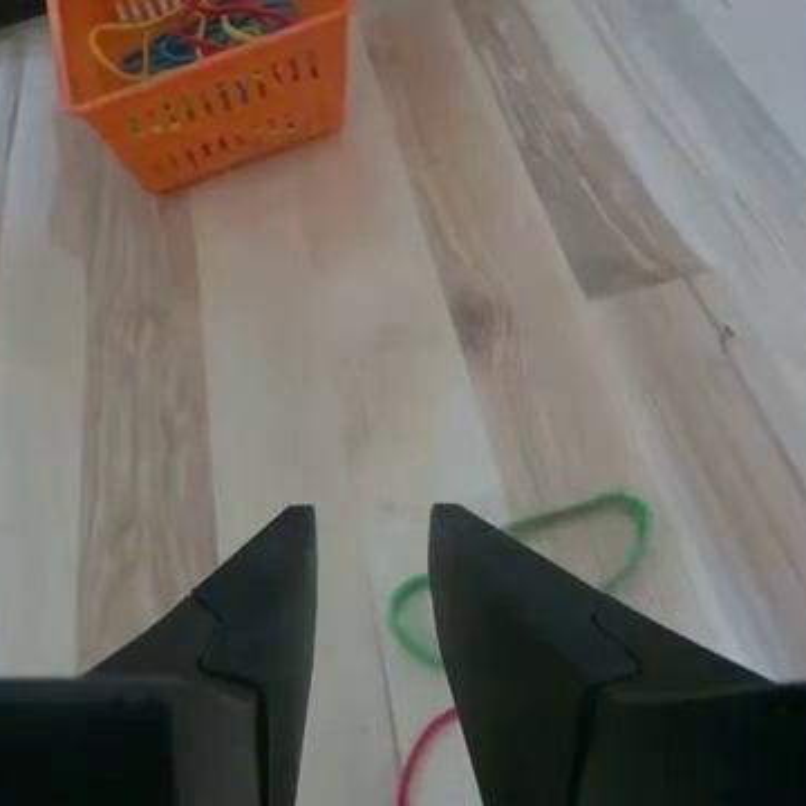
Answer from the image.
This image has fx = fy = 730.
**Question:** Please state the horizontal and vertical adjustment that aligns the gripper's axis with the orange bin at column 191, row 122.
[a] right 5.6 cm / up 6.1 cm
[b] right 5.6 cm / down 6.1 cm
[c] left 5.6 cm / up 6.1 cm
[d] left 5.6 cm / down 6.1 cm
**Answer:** c

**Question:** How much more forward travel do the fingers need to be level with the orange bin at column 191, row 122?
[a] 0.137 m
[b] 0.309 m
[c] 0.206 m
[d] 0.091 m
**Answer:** c

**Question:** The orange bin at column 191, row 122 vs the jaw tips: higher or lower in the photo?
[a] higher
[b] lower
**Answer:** a

